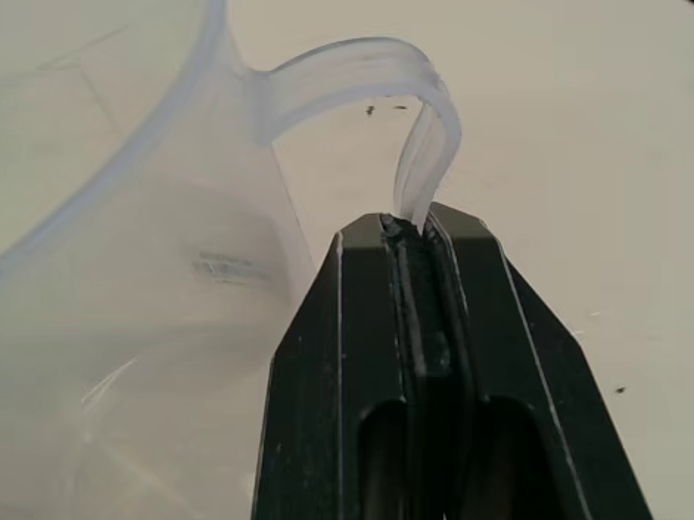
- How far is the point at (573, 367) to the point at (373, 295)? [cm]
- 2.3 centimetres.
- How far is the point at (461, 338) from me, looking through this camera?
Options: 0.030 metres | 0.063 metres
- 0.063 metres
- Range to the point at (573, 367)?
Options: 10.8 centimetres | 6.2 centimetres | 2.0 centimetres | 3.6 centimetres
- 6.2 centimetres
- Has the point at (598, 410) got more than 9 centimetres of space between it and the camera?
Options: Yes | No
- No
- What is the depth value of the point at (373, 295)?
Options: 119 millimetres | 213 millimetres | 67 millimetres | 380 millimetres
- 67 millimetres
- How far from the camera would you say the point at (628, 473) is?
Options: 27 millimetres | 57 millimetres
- 57 millimetres
